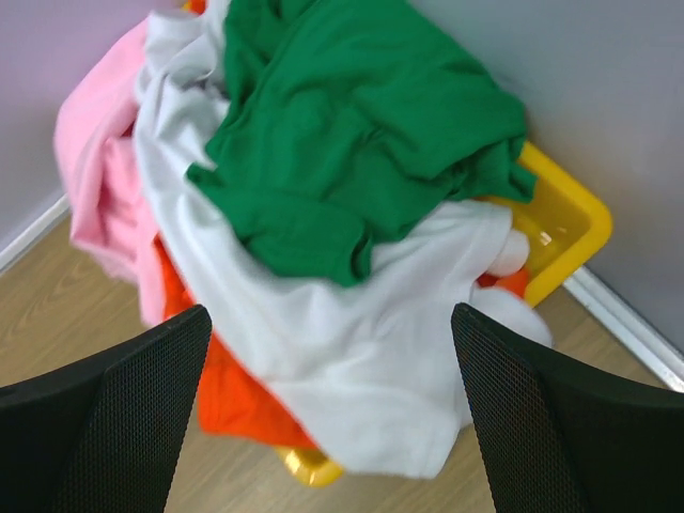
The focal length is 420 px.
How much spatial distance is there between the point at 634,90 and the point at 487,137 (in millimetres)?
71

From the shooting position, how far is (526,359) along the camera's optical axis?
9.3 centimetres

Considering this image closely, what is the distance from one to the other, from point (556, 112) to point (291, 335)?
199 mm

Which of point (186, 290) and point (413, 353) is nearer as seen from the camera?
point (413, 353)

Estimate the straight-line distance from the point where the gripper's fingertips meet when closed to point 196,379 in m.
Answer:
0.049

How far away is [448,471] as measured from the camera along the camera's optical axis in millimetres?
287

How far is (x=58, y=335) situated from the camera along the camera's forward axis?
0.385 meters

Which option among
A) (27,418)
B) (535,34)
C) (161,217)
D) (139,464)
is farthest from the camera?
(161,217)

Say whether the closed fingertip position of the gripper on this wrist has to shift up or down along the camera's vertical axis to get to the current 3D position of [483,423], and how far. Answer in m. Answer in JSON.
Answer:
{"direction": "down", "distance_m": 0.027}

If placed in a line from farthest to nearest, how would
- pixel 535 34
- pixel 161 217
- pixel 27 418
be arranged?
pixel 161 217, pixel 535 34, pixel 27 418

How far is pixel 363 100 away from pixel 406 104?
0.030 m

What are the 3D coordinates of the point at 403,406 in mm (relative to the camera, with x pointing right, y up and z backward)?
(32, -82, -232)

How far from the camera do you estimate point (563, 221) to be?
0.265 meters

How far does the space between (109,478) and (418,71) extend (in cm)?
24.5

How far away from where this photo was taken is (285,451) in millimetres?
255

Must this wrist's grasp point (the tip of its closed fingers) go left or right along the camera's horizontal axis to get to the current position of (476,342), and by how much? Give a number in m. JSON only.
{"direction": "right", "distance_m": 0.045}

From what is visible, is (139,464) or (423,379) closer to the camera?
(139,464)

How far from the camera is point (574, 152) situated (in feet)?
0.837

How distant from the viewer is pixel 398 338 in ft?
0.734

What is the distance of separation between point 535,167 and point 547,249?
0.196ft

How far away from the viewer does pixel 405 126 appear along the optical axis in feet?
0.803

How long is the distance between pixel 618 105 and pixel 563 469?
0.640 feet

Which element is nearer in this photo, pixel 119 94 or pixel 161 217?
pixel 161 217

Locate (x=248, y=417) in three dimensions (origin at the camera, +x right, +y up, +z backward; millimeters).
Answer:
(-60, -98, -258)

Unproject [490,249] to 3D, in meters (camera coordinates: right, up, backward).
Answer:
(0.087, 0.006, -0.252)

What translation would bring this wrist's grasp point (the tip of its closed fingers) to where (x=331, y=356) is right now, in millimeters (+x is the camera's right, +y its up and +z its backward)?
(-1, -35, -85)

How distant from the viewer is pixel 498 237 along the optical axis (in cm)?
25.4
